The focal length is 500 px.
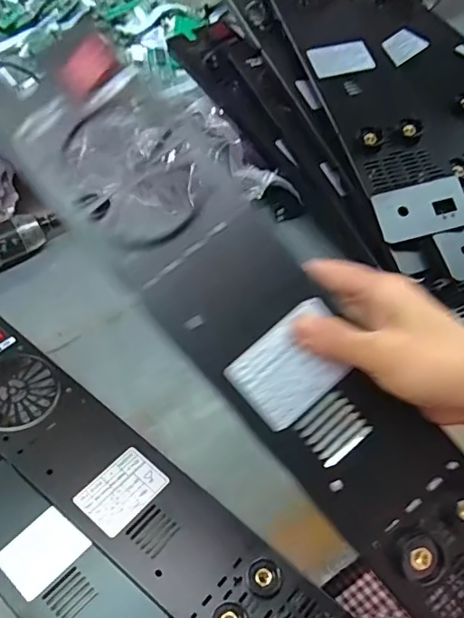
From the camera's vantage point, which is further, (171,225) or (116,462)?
(116,462)

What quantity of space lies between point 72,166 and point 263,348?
15.3cm

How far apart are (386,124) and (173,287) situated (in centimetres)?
38.7

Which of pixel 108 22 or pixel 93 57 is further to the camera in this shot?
pixel 108 22

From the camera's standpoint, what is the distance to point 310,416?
0.30 metres

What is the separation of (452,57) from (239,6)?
29.1 cm

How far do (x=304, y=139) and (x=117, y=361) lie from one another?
0.33 metres

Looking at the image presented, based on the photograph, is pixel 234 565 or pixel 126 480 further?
pixel 126 480

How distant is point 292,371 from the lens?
308 mm

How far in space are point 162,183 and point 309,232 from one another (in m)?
0.34

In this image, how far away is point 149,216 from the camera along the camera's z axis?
1.037ft

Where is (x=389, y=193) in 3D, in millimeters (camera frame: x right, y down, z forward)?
(162, -114, 541)

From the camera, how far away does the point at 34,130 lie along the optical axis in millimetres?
320

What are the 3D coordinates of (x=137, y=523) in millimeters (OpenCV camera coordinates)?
(-82, 185, 410)

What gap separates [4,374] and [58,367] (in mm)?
50

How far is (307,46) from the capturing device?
2.228 ft

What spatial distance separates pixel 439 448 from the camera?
31.1 centimetres

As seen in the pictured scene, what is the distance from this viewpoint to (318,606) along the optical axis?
382 mm

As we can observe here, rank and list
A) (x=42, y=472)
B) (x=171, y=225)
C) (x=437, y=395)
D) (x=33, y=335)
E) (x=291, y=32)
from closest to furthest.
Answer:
1. (x=437, y=395)
2. (x=171, y=225)
3. (x=42, y=472)
4. (x=33, y=335)
5. (x=291, y=32)

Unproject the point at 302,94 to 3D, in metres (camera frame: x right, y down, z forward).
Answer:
(0.084, -0.244, 0.643)

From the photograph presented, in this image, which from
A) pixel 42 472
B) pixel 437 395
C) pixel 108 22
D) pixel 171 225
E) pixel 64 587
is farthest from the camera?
pixel 108 22

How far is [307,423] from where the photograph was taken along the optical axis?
11.89 inches

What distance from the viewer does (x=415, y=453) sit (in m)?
0.31
